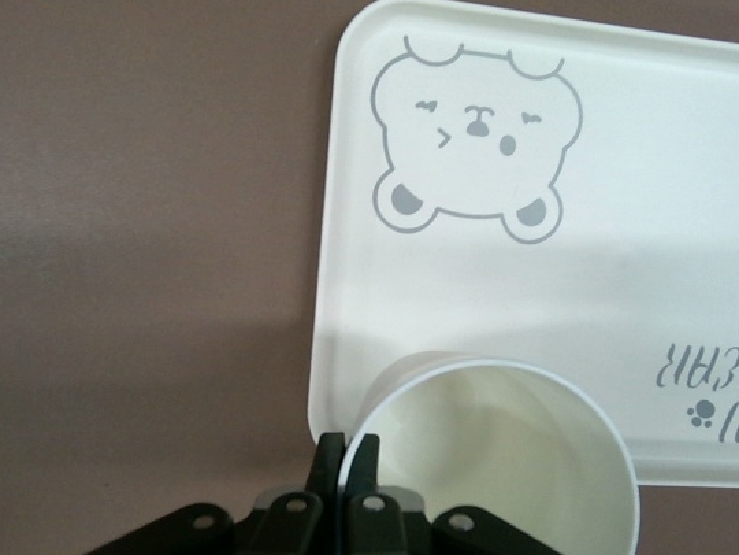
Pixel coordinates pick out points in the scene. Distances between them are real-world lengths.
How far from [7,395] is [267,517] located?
0.191 m

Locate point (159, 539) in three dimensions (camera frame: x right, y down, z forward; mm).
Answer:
(-43, 53, 107)

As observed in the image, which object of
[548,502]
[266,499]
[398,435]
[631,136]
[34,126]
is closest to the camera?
[266,499]

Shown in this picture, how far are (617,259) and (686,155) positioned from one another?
6.3 cm

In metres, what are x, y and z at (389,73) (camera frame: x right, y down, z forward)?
(0.009, -0.094, 0.245)

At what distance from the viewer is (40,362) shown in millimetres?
244

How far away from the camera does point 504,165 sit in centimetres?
25.5

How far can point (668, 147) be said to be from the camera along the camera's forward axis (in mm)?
263

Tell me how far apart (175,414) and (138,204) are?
99mm

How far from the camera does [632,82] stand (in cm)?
25.8

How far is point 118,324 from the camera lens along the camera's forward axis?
0.246 metres

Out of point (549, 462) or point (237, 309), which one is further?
point (237, 309)

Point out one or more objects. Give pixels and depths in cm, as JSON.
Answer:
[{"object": "white cup", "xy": [507, 462], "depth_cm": 20.1}]

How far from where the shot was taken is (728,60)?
0.849ft

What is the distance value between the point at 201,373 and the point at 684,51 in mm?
280

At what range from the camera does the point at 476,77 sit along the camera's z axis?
250 millimetres

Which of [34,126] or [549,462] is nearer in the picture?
[549,462]

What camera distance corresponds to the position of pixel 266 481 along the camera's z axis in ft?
0.846
